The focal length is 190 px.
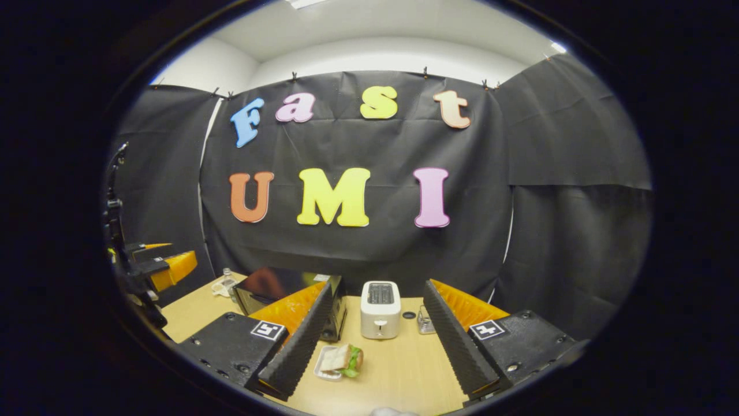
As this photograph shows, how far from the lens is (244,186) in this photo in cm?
86.9

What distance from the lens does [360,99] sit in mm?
830

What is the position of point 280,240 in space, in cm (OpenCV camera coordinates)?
(-48.0, 16.7, 87.4)

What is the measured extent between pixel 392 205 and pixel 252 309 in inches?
29.87

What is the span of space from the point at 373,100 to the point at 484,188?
0.782 m

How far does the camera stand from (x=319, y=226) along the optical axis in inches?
34.28

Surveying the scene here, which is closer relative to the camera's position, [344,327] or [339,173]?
[344,327]

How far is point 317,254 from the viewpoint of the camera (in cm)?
87.3

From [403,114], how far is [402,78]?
330mm

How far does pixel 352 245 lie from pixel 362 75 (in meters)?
1.114

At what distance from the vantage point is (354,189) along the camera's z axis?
86.3 centimetres

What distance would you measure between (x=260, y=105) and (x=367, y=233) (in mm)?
1083

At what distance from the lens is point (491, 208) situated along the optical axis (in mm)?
804

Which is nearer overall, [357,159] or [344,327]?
[344,327]

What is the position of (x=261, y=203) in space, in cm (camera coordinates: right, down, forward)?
(-59.7, -5.4, 86.7)

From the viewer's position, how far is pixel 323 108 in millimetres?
843

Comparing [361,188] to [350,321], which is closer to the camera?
[350,321]

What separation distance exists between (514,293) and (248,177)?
1593mm

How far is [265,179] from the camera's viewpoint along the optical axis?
85.6cm

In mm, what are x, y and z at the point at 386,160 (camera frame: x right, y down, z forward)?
(69, -282, 846)

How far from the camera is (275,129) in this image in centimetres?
83.0
